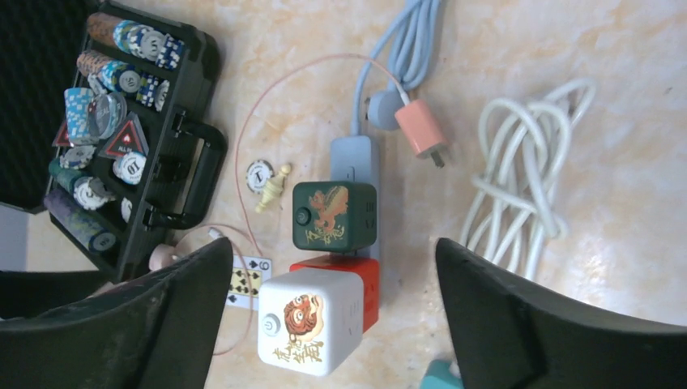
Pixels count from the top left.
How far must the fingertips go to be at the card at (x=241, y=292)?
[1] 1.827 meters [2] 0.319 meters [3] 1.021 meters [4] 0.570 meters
2
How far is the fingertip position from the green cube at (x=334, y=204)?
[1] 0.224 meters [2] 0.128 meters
2
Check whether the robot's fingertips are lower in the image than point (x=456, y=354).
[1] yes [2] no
2
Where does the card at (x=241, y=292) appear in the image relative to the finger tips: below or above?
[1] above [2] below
2
